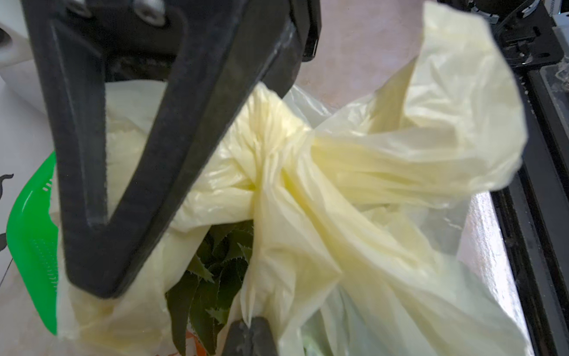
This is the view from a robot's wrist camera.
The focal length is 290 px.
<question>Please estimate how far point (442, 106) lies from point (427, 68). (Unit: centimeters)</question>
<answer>1.0 cm or so.</answer>
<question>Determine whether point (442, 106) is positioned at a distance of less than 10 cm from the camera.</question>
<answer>Yes</answer>
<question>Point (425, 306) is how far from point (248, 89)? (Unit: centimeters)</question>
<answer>About 7.0 cm, straight-line.</answer>
